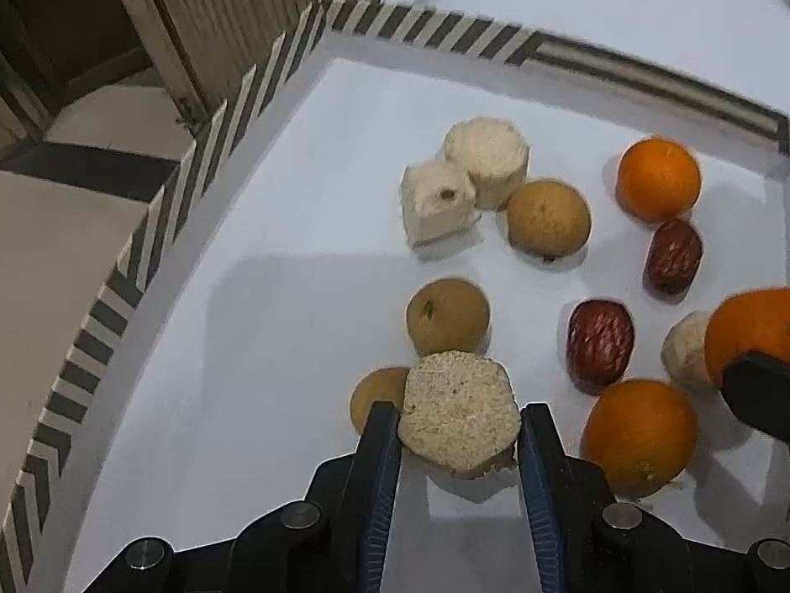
Before the grasp: does the beige chunk at [460, 414] fit within a 1.3 centimetres grip aperture? Return a boolean. false
ok so the tray and the beige chunk at [460, 414], which one is further away from the camera in this shot the tray
